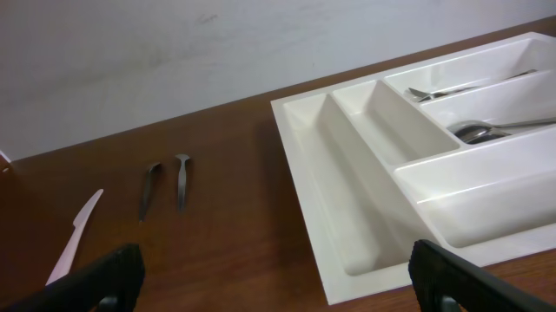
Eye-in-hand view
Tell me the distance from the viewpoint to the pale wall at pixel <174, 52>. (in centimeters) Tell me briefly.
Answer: Estimated at 55.0 centimeters.
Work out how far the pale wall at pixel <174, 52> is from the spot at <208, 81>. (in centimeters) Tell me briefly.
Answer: Best guess: 8.5 centimeters.
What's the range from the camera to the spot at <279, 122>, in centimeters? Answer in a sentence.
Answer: The spot at <279, 122> sits about 40.4 centimeters away.
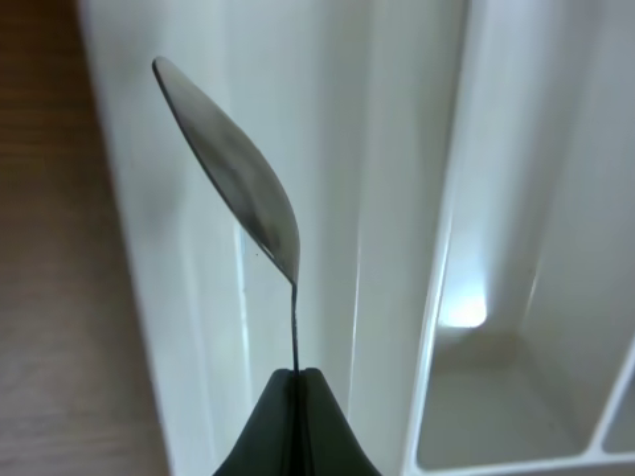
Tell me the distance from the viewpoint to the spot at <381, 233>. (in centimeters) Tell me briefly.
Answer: Estimated at 18.4 centimeters.
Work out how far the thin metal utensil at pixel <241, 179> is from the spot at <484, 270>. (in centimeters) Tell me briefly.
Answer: Best guess: 14.8 centimeters.
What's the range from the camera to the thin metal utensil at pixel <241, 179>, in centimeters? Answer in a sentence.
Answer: The thin metal utensil at pixel <241, 179> sits about 8.5 centimeters away.
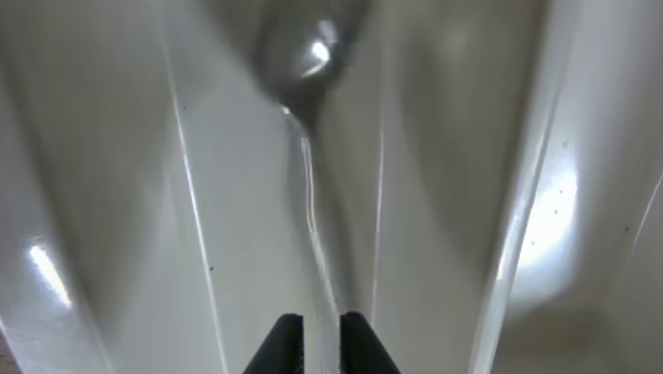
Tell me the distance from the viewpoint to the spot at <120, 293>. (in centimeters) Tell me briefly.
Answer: Estimated at 14.5 centimeters.
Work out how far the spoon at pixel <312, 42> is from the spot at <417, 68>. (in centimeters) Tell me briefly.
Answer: Best guess: 2.7 centimeters.
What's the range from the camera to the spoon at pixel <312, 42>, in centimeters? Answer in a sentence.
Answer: The spoon at pixel <312, 42> sits about 11.2 centimeters away.
